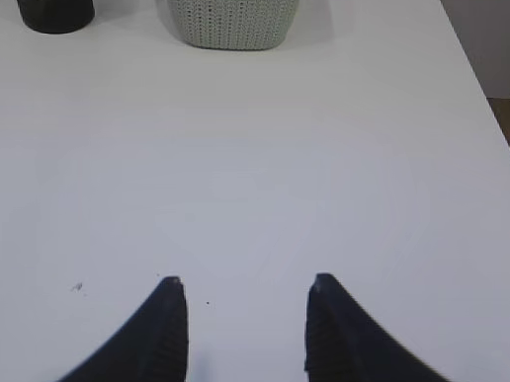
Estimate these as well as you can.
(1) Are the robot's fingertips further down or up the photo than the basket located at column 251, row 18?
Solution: down
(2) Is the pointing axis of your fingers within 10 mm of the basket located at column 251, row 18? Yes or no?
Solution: no
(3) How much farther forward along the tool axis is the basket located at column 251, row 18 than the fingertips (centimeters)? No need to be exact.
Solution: 44 cm
